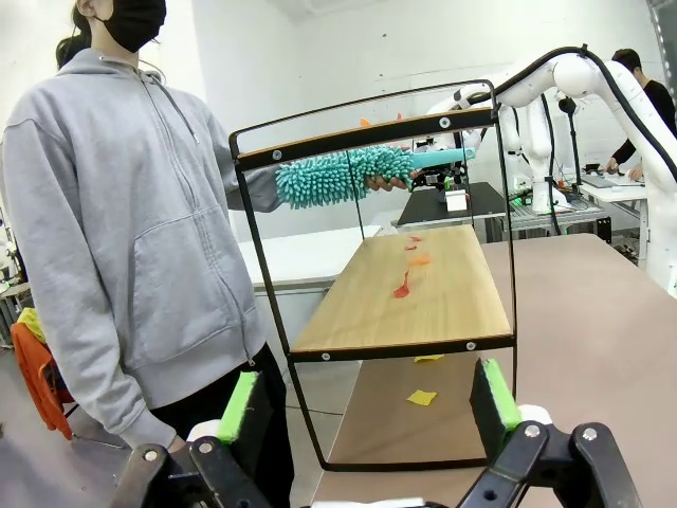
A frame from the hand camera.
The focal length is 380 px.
From the viewpoint of this shot, is the spot at pixel (91, 373) under 0.61 metres away? -> yes
From the viewpoint of this shot, is the spot at pixel (403, 40) under 4.6 metres away? -> yes
From the viewpoint of this shot, is the spot at pixel (412, 211) under 1 metre away? -> no
From the viewpoint of this shot, is the spot at pixel (257, 431) under 0.3 metres away? -> yes
From the viewpoint of this shot, is the spot at pixel (416, 237) under 0.9 metres away? -> yes
From the viewpoint of this shot, is the spot at pixel (433, 346) under 0.5 metres away? -> yes
